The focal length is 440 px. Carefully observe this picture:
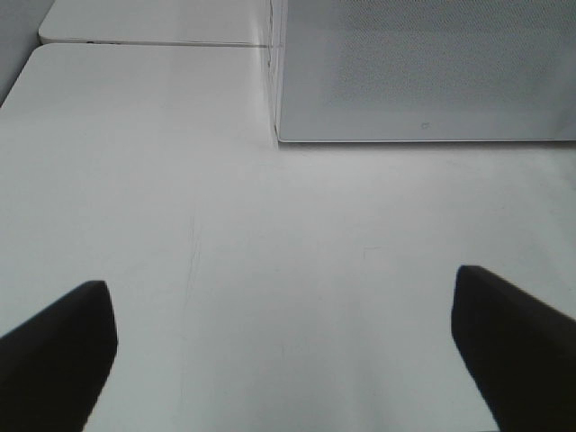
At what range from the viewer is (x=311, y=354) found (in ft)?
1.194

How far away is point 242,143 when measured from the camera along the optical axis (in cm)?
53.8

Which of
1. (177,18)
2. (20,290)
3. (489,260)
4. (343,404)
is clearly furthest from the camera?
(177,18)

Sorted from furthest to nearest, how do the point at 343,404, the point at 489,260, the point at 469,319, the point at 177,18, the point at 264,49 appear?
the point at 177,18 → the point at 264,49 → the point at 489,260 → the point at 343,404 → the point at 469,319

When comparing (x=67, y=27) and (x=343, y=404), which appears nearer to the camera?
(x=343, y=404)

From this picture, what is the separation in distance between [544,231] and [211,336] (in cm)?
35.0

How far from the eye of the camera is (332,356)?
363 mm

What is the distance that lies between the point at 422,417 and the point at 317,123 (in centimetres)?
30.8

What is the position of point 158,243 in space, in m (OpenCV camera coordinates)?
(-0.124, 0.046, 0.433)

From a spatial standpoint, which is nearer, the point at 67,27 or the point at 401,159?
the point at 401,159

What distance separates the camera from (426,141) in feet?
1.769

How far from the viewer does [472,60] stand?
18.07 inches

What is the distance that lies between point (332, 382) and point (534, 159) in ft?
1.227

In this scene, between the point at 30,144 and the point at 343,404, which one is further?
the point at 30,144

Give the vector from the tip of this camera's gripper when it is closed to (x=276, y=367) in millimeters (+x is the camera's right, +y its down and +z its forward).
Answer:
(-8, 105, 235)

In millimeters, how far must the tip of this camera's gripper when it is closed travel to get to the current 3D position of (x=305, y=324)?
272

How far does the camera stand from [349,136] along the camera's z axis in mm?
523

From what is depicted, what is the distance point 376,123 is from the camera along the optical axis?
0.513 m

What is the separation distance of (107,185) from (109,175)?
1.5 centimetres

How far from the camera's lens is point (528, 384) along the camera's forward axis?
0.295 feet

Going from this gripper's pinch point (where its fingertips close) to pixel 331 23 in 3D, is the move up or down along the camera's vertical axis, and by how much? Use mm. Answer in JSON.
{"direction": "up", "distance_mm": 194}

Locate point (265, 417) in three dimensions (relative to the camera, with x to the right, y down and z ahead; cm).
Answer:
(-1.6, 16.3, 33.0)

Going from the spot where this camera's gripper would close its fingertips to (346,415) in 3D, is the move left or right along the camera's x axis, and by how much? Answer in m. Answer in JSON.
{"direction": "right", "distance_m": 0.045}

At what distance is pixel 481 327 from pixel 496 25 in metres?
0.409

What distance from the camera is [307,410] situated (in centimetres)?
33.4

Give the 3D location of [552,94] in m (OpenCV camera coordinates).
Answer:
(0.294, -0.113, 0.496)

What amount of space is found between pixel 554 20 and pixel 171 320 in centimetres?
45.3
